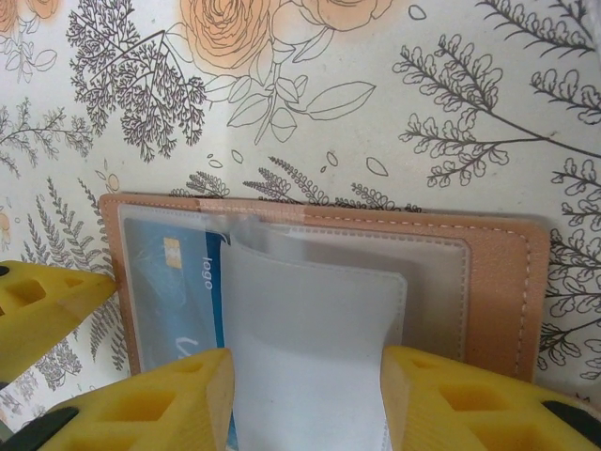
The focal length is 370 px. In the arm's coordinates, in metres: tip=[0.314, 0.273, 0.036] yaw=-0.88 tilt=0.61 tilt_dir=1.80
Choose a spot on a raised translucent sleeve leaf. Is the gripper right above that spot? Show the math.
Raised translucent sleeve leaf: pixel (310, 320)
Going straight down, the gripper lands at: (334, 340)
Error right in the image ≈ -0.007 m
Error up in the image ≈ 0.006 m
Image right, in the arm's axes = (cos(yaw), sin(yaw)) = (cos(-0.88), sin(-0.88)) = (0.637, -0.771)
Image up, in the arm's axes = (-sin(yaw), cos(yaw)) = (0.771, 0.637)
Move = error right · image right + error up · image up = -0.007 · (0.637, -0.771) + 0.006 · (0.771, 0.637) = (0.000, 0.009) m
Target = tip + move = (0.314, 0.273) + (0.000, 0.009) = (0.314, 0.282) m
Length of the move = √(0.000² + 0.009²) = 0.009 m
Lined up (within 0.02 m)? 0.009 < 0.02, so yes
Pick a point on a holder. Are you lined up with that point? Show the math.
Holder: pixel (506, 272)
Going straight down, the gripper lands at: (334, 340)
Error right in the image ≈ 0.042 m
Error up in the image ≈ 0.026 m
Image right, in the arm's axes = (cos(yaw), sin(yaw)) = (cos(-0.88), sin(-0.88)) = (0.637, -0.771)
Image up, in the arm's axes = (-sin(yaw), cos(yaw)) = (0.771, 0.637)
Move = error right · image right + error up · image up = 0.042 · (0.637, -0.771) + 0.026 · (0.771, 0.637) = (0.047, -0.016) m
Target = tip + move = (0.314, 0.273) + (0.047, -0.016) = (0.361, 0.257) m
Length of the move = √(0.047² + (-0.016)²) = 0.050 m
Lined up (within 0.02 m)? 0.050 ≥ 0.02, so no
